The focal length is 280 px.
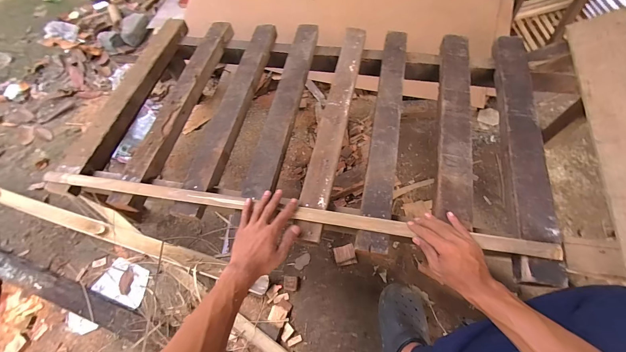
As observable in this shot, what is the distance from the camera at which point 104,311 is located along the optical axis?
0.764 metres

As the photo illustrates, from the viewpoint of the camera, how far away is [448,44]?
72.3 cm

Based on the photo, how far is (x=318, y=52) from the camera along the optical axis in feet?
2.665

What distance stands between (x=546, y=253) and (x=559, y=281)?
0.045 metres

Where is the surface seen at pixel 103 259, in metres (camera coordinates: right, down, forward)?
(-0.664, 0.266, 0.891)

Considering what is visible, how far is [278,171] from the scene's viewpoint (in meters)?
0.635

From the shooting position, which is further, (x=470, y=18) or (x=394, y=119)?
(x=470, y=18)

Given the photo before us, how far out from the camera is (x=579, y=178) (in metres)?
0.874

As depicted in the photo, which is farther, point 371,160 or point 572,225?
point 572,225

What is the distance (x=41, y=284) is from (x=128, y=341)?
1.056 feet

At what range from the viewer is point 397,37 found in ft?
2.527

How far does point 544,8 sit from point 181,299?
1645 mm

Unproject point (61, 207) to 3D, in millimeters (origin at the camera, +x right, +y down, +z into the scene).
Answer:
(-864, 109, 965)

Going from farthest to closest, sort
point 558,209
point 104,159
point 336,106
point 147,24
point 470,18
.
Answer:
1. point 147,24
2. point 470,18
3. point 558,209
4. point 104,159
5. point 336,106

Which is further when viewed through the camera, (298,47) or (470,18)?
(470,18)

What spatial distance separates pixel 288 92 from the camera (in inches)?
28.34

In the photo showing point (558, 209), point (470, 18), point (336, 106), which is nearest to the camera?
point (336, 106)

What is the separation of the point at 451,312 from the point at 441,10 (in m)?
1.057

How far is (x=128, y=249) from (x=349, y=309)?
27.54 inches

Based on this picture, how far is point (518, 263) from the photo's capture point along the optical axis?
49.3 cm

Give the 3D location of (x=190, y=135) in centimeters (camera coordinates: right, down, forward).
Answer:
(-47.6, -15.6, 109.3)

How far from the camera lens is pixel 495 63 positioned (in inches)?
27.46

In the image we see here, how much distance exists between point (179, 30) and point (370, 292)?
3.305ft
